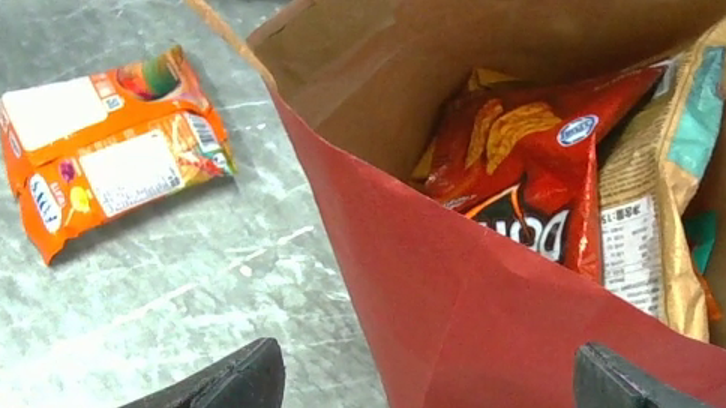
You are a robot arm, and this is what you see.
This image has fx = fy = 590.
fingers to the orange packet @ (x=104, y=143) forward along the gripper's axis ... 0.277m
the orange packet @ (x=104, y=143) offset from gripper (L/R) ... left by 0.259m
